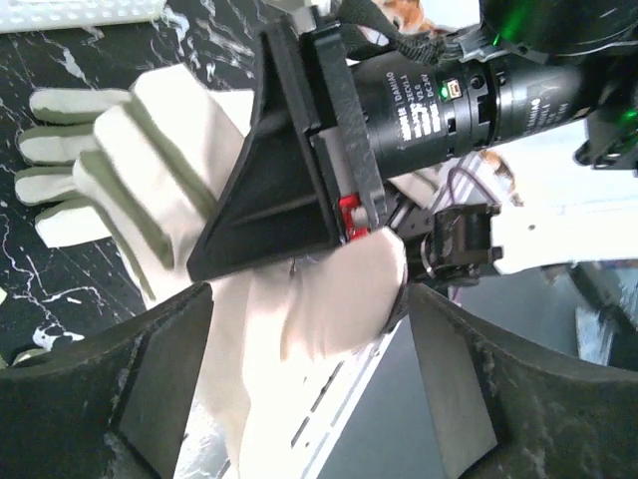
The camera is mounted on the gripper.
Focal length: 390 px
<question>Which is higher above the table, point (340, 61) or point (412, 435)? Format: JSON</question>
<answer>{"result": "point (340, 61)"}</answer>
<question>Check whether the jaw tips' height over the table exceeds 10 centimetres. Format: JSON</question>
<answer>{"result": true}</answer>
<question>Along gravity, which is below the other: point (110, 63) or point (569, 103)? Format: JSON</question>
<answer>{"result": "point (110, 63)"}</answer>
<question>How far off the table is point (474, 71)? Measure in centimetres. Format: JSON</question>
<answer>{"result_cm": 30.0}</answer>
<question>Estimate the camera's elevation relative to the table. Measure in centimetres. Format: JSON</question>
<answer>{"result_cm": 38.2}</answer>
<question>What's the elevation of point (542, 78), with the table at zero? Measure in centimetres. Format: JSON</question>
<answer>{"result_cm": 31.5}</answer>
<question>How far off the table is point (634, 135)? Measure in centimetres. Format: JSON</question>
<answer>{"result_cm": 33.1}</answer>
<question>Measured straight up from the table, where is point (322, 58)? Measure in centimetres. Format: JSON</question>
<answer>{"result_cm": 27.5}</answer>
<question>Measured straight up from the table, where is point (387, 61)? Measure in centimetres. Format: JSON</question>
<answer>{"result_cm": 27.8}</answer>
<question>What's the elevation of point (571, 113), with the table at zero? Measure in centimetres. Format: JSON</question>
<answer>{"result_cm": 31.3}</answer>
